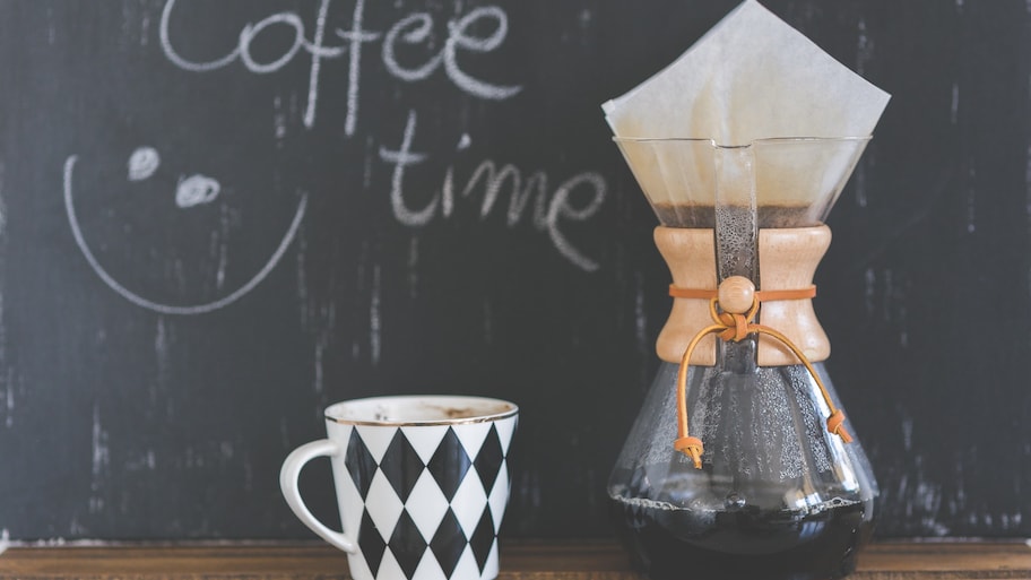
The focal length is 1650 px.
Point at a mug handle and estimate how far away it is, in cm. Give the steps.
Pixel: (295, 493)
Edge pixels: (296, 449), (335, 546)
Apparent size = √((335 − 296)² + (546 − 449)²) = 105 px
Actual size ≈ 4.9 cm
Depth = focal length × actual size / apparent size = 1650 × 4.9 / 105 = 77.0 cm
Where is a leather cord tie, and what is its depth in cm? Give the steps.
Pixel: (735, 332)
Edge pixels: (699, 468), (742, 278)
Apparent size = √((742 − 699)² + (468 − 278)²) = 195 px
Actual size ≈ 8.8 cm
Depth = focal length × actual size / apparent size = 1650 × 8.8 / 195 = 74.5 cm
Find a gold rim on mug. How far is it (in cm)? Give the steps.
Pixel: (444, 408)
Edge pixels: (325, 413), (517, 408)
Apparent size = √((517 − 325)² + (413 − 408)²) = 192 px
Actual size ≈ 9.7 cm
Depth = focal length × actual size / apparent size = 1650 × 9.7 / 192 = 83.4 cm
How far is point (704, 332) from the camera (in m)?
0.748
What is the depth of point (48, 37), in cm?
86.4
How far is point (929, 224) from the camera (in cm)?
85.5
